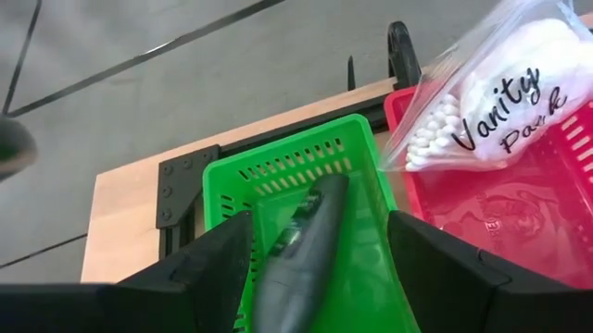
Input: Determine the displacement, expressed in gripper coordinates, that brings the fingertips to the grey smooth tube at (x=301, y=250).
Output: Left: 0.8 cm; down: 5.4 cm; forward: 5.9 cm
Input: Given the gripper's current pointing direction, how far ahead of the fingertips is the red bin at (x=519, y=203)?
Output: 6.8 cm
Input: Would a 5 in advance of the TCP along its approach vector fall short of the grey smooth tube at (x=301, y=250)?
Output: No
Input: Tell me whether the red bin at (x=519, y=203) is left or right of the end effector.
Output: Right
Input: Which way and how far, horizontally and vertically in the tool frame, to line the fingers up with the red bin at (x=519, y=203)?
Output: Right: 12.6 cm; down: 2.7 cm
